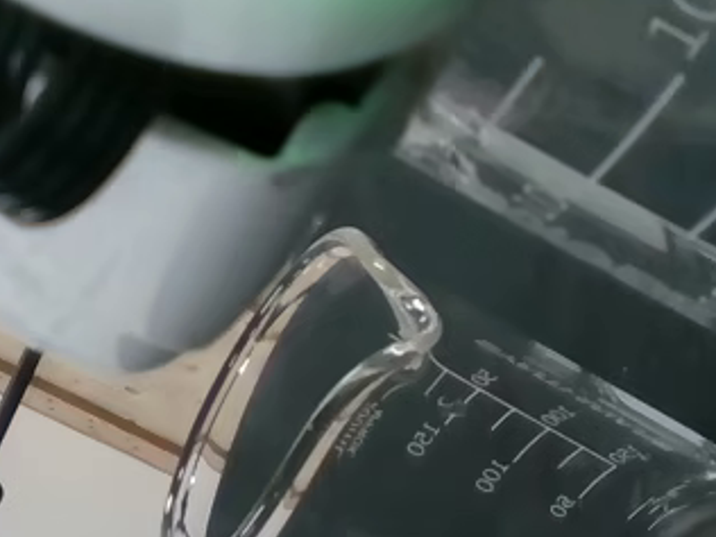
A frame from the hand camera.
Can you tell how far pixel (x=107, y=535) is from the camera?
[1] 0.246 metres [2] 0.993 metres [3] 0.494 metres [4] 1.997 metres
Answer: 4
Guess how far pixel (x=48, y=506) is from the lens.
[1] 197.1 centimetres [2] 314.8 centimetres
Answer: 1
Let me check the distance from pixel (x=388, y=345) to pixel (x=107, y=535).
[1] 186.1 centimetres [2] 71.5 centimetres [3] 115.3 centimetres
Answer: 1
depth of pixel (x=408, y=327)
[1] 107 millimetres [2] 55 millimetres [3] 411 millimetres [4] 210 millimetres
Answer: 4
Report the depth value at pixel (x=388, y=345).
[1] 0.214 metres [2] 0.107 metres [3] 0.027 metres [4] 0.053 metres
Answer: 1
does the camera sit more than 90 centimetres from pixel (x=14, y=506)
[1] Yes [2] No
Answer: 1
